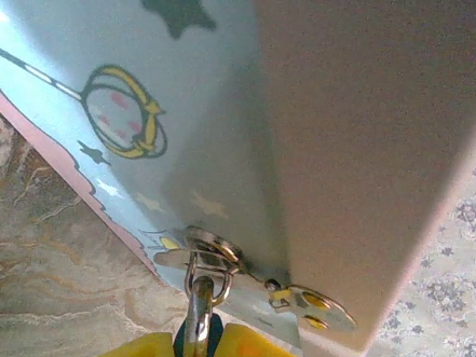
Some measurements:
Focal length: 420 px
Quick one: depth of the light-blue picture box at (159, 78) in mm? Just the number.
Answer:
55
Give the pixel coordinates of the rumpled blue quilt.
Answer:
No rumpled blue quilt in view.
